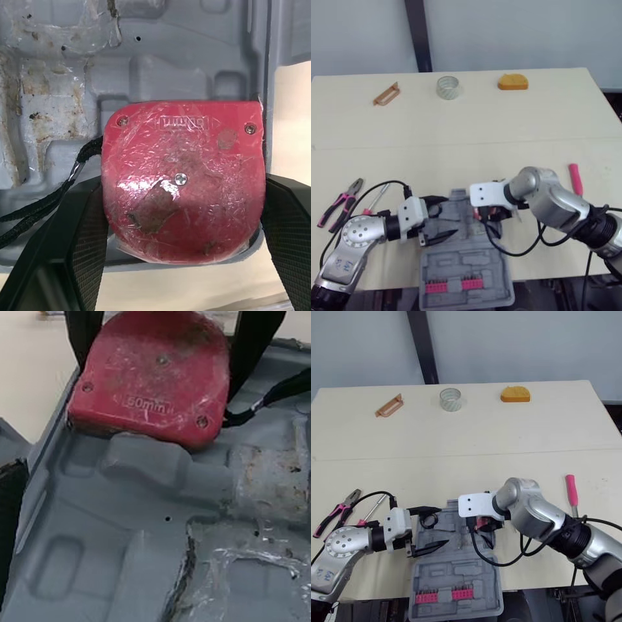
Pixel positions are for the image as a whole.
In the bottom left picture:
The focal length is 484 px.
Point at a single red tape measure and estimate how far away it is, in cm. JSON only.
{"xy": [154, 375], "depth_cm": 18.5}
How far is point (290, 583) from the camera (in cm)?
15.7
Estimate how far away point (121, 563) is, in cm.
16.1
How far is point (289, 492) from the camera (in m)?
0.176
